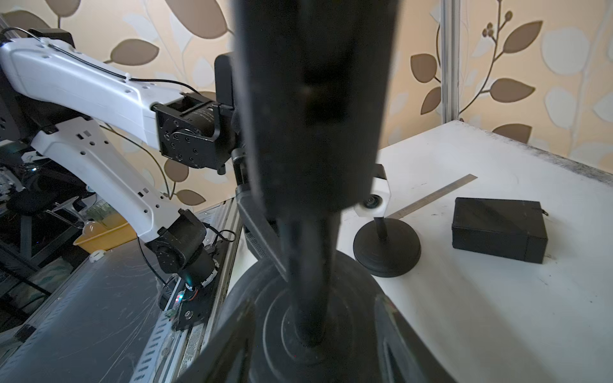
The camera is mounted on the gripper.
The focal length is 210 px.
Depth check: is the point at [528, 257] in front of the point at [452, 31] from the camera's point of view? (yes/no)
Yes
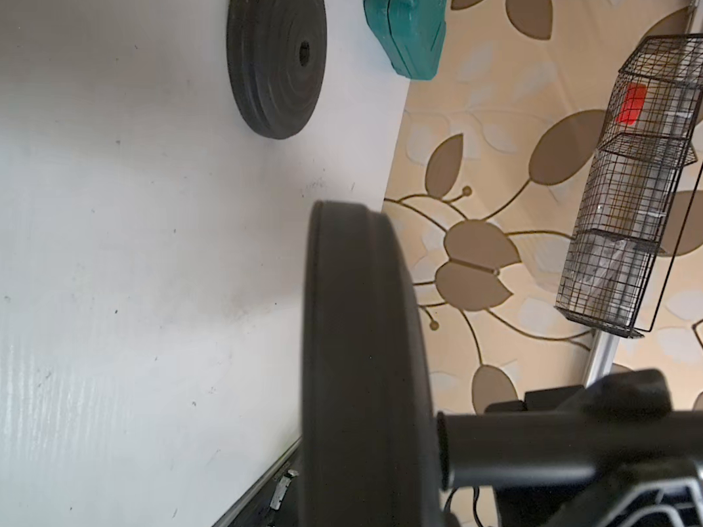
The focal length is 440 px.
Depth check: is the point at [585, 18] in front of the point at [356, 162] from the camera's point of view? (yes/no)
No
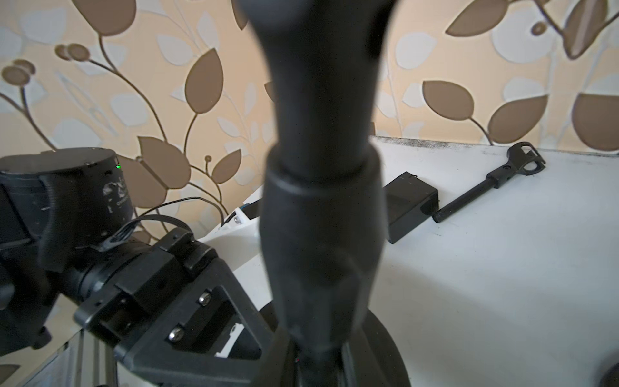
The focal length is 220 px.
Depth check: is the point at [399, 144] in front of the point at [240, 128] from the camera's point of view? (yes/no)
Yes
